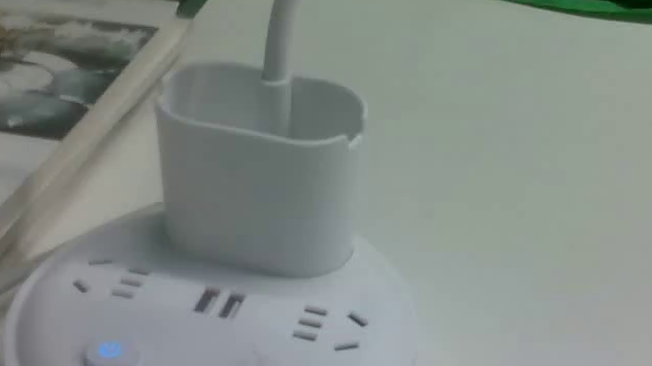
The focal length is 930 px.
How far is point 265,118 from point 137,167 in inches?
4.82

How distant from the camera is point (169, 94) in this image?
0.317m

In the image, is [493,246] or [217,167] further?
[493,246]

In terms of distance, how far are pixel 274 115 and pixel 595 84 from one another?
269mm

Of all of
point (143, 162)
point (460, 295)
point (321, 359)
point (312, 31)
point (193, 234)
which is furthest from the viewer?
point (312, 31)

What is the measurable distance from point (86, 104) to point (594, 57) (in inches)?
12.05

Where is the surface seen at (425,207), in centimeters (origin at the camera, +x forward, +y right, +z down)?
(41.2, 4.4, 1.1)

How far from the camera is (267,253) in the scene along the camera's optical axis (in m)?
0.319

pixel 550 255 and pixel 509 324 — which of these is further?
pixel 550 255

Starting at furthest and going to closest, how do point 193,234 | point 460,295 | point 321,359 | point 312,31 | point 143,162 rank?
1. point 312,31
2. point 143,162
3. point 460,295
4. point 193,234
5. point 321,359

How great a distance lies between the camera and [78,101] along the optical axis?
0.404 metres

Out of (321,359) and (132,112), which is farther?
(132,112)

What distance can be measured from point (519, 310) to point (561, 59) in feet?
0.784

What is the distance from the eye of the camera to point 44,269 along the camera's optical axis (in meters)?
0.323

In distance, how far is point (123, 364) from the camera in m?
0.281

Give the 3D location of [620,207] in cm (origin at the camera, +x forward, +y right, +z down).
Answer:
(42.0, 13.5, 1.1)

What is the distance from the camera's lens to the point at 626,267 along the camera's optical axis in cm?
38.2

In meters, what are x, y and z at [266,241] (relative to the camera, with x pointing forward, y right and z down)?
(0.316, -0.020, 0.020)

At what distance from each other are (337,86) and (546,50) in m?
0.280

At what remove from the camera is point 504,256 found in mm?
385

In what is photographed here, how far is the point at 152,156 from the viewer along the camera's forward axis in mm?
433

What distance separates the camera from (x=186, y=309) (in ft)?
1.004

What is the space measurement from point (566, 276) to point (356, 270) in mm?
101
